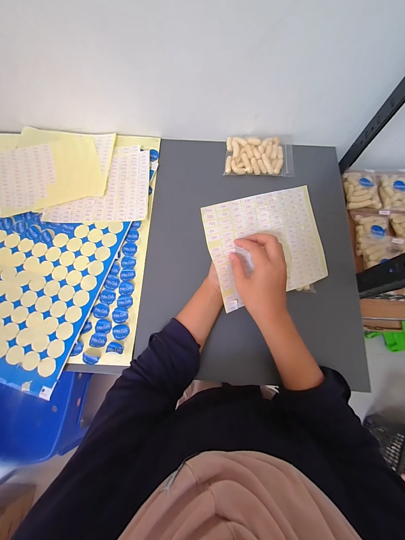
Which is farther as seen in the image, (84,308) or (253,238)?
(84,308)

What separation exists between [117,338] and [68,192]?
1.059 ft

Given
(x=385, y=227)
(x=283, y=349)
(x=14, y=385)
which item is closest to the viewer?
(x=283, y=349)

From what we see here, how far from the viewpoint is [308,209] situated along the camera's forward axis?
0.384 m

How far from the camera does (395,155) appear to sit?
0.539 meters

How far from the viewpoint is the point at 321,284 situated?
44.6 centimetres

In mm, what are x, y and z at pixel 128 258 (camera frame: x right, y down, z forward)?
(-143, -22, 423)

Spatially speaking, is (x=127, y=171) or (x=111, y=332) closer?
(x=111, y=332)

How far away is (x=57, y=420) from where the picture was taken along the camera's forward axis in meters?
0.904

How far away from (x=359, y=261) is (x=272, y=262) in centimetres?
25.8

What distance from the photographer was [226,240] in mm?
333

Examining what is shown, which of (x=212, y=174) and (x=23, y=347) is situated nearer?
(x=23, y=347)

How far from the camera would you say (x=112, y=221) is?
0.443 m

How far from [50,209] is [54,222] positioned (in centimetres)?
3.2

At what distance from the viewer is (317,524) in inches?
6.84

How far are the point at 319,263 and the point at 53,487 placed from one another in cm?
43.6

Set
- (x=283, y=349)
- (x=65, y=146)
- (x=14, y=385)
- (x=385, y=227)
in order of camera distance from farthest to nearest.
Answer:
1. (x=65, y=146)
2. (x=385, y=227)
3. (x=14, y=385)
4. (x=283, y=349)

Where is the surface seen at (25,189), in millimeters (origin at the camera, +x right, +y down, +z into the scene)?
(-374, -170, 462)

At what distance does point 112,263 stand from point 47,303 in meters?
0.132

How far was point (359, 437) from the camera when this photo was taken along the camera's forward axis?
10.46 inches

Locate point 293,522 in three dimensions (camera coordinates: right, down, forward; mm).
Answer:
(73, 202, 176)

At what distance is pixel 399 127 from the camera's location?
48.4cm

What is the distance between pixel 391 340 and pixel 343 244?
3.595 ft
